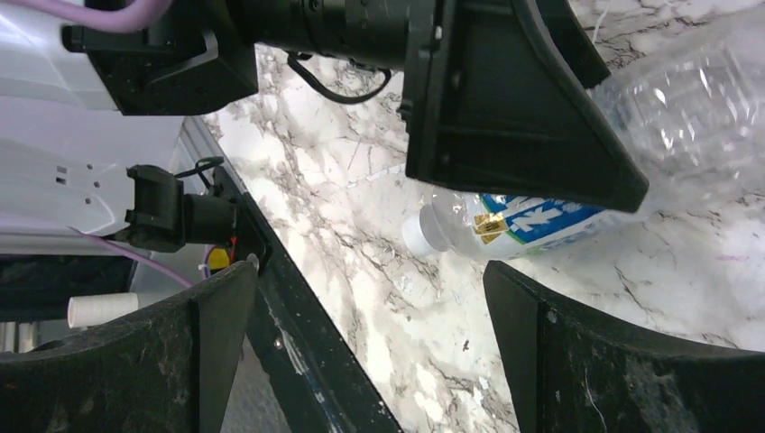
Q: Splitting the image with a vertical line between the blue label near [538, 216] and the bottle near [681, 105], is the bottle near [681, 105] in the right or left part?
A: right
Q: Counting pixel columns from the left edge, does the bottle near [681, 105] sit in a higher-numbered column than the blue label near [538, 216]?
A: yes
